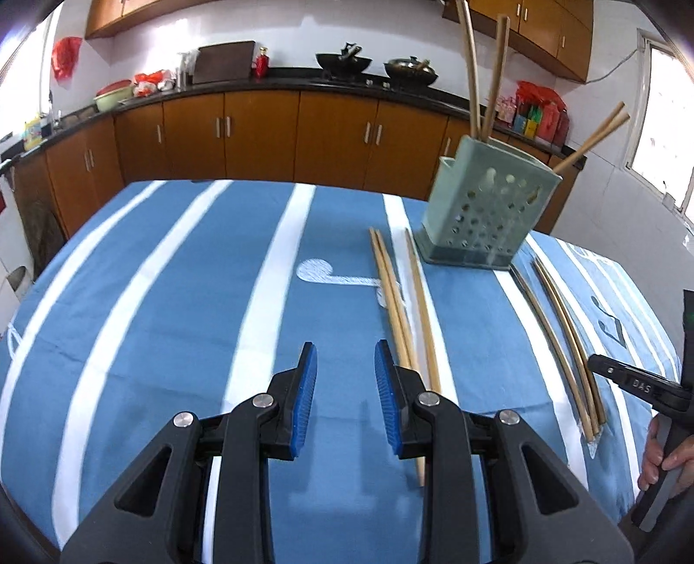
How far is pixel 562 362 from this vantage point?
0.198m

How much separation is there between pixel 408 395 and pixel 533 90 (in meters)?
2.295

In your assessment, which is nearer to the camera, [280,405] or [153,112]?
[280,405]

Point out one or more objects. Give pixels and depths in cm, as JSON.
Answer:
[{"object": "holder", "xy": [486, 208], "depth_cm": 23.8}, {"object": "desk", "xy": [174, 304], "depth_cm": 19.1}]

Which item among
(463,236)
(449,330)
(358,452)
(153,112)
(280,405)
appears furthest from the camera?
(153,112)

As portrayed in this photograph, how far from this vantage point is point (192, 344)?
0.556ft

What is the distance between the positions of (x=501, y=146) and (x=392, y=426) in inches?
12.10

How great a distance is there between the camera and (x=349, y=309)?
0.720 feet

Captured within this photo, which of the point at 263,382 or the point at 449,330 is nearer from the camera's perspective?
the point at 263,382

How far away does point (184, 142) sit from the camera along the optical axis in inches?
43.18

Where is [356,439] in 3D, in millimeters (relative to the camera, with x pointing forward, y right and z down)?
(143, 6, 96)

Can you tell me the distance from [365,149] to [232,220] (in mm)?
1156

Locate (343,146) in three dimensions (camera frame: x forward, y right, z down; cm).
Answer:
(123.3, -1.2, -68.1)

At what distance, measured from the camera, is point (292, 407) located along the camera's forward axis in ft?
0.245

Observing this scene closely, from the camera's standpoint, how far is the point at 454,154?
1266 mm

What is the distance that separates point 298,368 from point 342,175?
1.385 metres

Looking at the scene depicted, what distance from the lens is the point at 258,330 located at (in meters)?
0.190

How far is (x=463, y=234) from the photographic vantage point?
260mm
